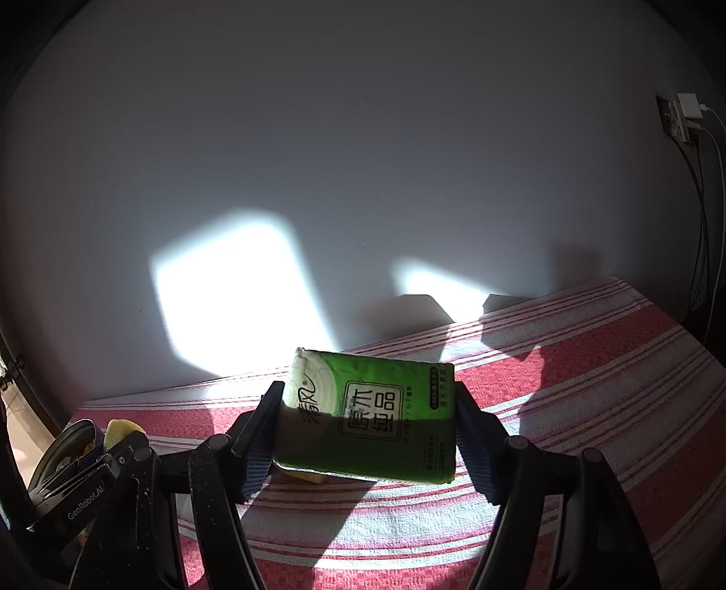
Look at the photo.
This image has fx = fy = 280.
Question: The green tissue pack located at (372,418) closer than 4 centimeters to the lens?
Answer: No.

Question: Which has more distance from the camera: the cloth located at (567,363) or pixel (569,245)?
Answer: Pixel (569,245).

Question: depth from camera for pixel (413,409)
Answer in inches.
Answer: 3.8 inches.

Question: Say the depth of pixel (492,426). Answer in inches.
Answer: 3.2 inches.

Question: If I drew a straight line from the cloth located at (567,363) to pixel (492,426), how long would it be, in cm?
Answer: 20.3 centimeters.

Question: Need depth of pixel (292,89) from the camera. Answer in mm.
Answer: 207 millimeters.

